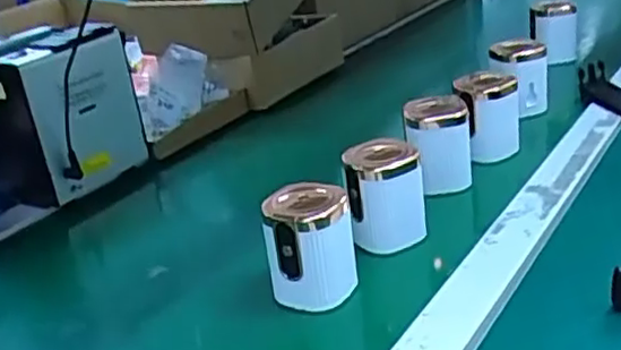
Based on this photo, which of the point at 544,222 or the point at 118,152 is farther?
the point at 118,152

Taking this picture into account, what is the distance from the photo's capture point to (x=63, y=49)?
67.8 centimetres

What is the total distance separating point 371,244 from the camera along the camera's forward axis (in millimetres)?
550

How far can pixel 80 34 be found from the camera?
68.0 centimetres

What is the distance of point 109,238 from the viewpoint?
2.349 feet

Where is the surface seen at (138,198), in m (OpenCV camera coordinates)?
(-0.182, 0.025, 0.778)

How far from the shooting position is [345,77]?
101.7 cm

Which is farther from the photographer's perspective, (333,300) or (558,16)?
(558,16)

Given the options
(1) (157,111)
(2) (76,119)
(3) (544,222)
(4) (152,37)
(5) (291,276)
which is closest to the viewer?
(5) (291,276)

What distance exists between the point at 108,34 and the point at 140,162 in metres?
0.136

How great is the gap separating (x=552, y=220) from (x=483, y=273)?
8.7 centimetres

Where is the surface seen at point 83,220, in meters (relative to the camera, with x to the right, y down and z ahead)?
(-0.220, 0.044, 0.711)

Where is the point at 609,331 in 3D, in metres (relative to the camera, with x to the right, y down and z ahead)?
(0.178, 0.093, 0.435)

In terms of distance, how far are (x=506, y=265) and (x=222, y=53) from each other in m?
0.490

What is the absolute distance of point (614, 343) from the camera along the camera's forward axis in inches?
16.78

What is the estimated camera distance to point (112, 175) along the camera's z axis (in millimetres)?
735

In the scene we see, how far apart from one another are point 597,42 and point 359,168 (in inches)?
57.72

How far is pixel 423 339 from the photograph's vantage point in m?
0.443

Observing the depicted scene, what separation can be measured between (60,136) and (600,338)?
1.596 feet

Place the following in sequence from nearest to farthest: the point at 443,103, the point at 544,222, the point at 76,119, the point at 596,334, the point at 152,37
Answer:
the point at 596,334 < the point at 544,222 < the point at 443,103 < the point at 76,119 < the point at 152,37

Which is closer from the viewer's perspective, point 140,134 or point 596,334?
point 596,334

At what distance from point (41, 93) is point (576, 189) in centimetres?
46.8

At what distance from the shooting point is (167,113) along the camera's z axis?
830mm
